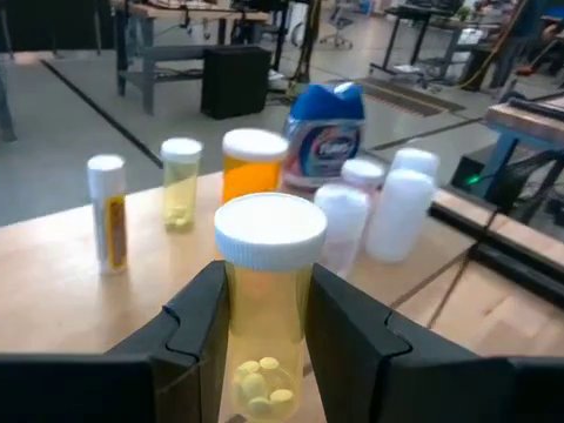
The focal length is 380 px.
(1) Look at the white-capped yellow bottle at pixel <107, 181>: is the white tube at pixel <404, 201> to its left or its right in the photo?
Solution: Right.
(2) Which way across the photo must the pale yellow bottle at pixel <180, 148> be dragged so that it reaches the white tube? Answer right or left.
Solution: Right.
(3) which direction does the yellow medicine bottle at pixel <255, 147> need to be dragged to reach the white-capped yellow bottle at pixel <107, 181>, right or left?
Solution: Left.
(4) Is the white tube less than 6 cm wide from edge to edge?
Solution: Yep.
(5) Is the pale yellow bottle at pixel <180, 148> thinner than 4 cm across?
Solution: Yep.
(6) Is the white-capped yellow bottle at pixel <107, 181> narrower than a width of 3 cm?
Solution: Yep.
